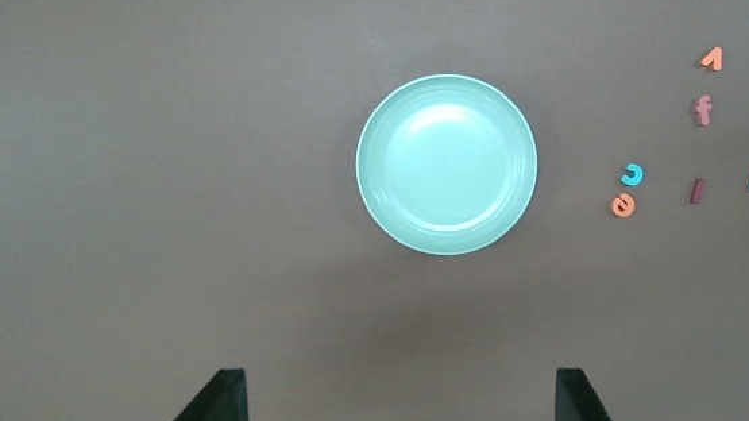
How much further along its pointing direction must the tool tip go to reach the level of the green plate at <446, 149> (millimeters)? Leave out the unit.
431
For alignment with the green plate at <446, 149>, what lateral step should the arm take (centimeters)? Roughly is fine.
2 to the right
